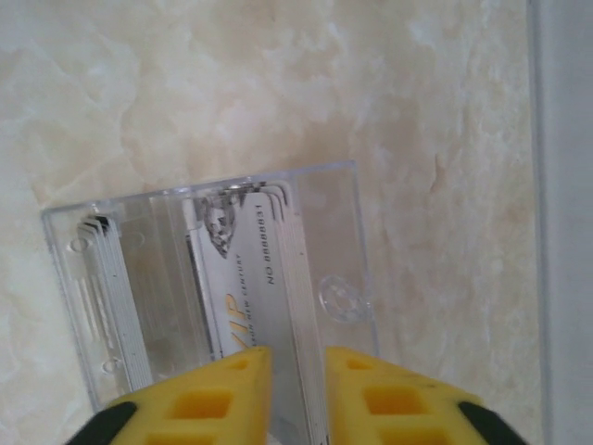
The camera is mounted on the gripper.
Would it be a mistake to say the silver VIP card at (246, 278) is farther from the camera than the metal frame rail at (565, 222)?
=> Yes
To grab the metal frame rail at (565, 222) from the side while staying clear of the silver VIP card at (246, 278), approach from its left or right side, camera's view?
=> Right
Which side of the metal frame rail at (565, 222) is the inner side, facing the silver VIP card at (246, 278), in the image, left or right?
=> Left
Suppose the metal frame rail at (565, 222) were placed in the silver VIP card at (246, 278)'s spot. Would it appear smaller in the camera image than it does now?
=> No
